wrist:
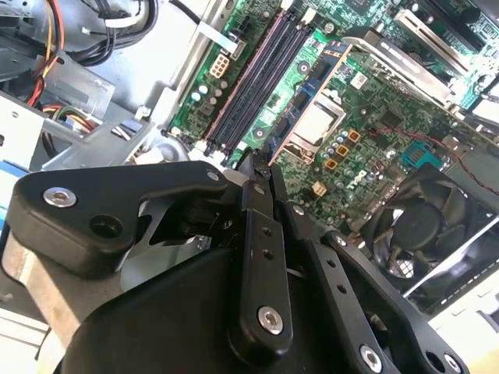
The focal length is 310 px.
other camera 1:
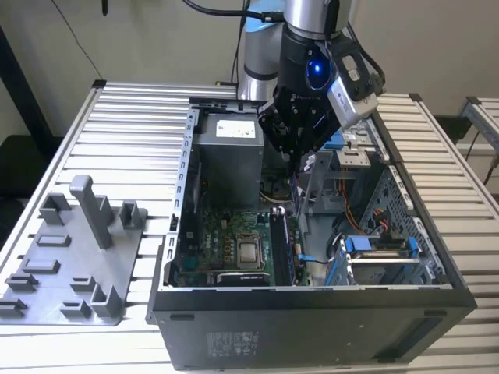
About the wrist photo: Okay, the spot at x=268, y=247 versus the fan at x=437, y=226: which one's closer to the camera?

spot at x=268, y=247

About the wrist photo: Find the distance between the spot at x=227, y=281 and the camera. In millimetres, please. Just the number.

77

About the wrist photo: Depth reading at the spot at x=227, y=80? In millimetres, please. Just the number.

285

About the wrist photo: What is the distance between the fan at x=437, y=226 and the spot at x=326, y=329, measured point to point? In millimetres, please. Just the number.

208

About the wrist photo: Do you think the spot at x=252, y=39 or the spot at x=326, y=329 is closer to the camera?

spot at x=326, y=329

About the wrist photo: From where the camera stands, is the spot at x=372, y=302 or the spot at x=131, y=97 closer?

spot at x=372, y=302

